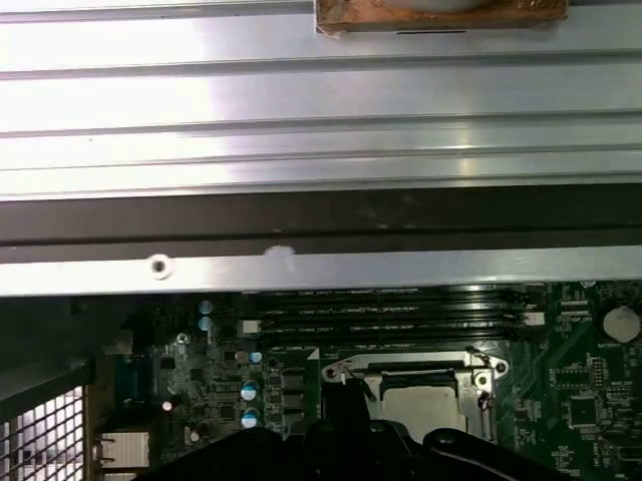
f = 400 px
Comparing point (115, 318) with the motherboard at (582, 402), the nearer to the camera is point (115, 318).
